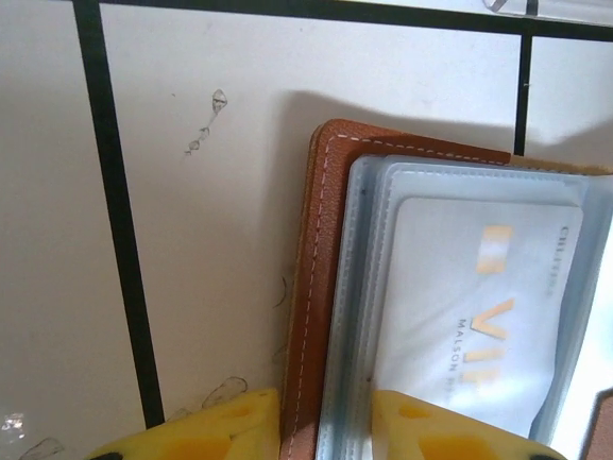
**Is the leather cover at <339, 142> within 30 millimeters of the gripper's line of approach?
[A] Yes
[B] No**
B

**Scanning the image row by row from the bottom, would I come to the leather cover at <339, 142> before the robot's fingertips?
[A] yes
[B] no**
B

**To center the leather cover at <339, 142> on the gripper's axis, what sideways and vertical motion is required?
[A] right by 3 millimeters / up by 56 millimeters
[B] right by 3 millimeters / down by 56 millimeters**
A

